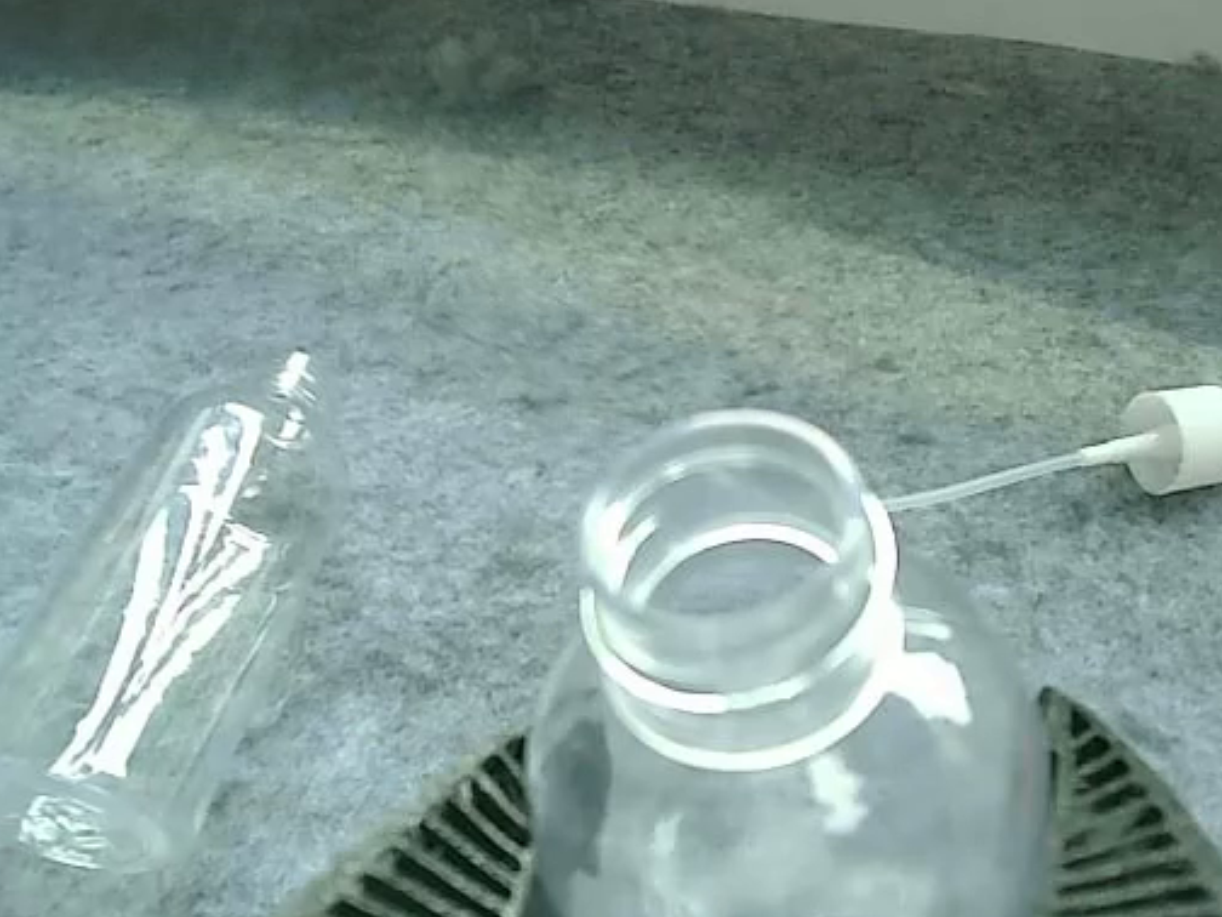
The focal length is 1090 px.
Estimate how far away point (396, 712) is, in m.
0.215
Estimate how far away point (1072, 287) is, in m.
0.301
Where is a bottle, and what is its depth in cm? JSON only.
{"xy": [98, 743], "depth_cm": 17.6}
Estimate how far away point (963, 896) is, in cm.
9.5
